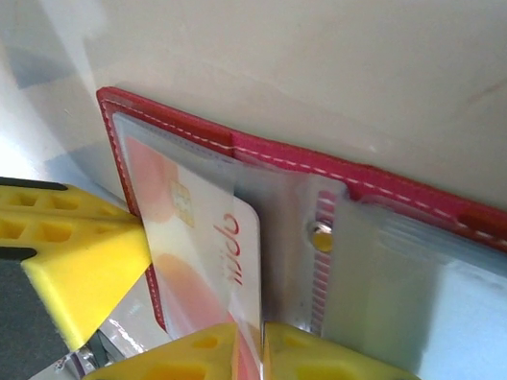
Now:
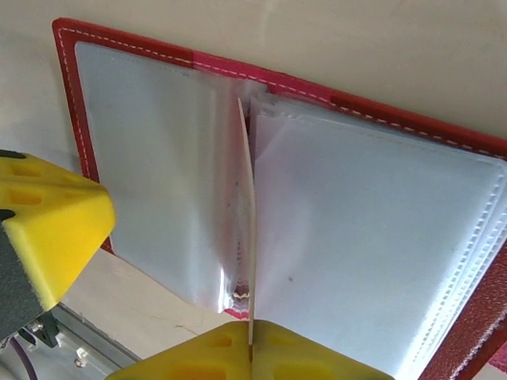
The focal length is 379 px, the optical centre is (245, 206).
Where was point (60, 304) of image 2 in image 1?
[107, 340]
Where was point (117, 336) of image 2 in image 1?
out of view
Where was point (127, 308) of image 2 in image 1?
hidden
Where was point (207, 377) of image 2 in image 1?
on the gripper
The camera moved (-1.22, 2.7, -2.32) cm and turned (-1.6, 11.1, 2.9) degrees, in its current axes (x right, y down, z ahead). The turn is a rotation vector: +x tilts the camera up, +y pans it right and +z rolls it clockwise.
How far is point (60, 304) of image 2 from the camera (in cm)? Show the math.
Match in image 1: (107, 340)
Lens distortion: small
Without the rotation = (107, 340) rotated by (1.6, -11.1, -2.9) degrees = (26, 350)
Parallax in y = 350 - 304 = 46 px
Pixels from centre = 350 - 206 = 144 px
Depth = (focal length * move down - pixels from centre * move ahead) / parallax = (379 * 2.7 - 144 * (-2.32)) / 46 = (1023.3 - (-334.08)) / 46 = 1357.38 / 46 = 29.5 cm
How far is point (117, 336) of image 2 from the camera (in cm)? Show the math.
Match in image 1: out of view, so can't triangulate
Depth by eye ≈ 26.1 cm
